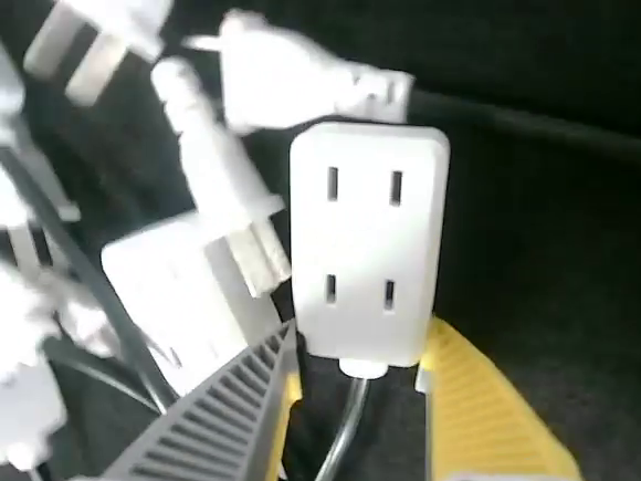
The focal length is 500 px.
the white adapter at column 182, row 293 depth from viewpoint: 136 mm
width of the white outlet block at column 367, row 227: 32 mm
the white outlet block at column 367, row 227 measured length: 59 mm
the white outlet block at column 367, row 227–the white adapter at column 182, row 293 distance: 60 mm
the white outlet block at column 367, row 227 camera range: 105 mm
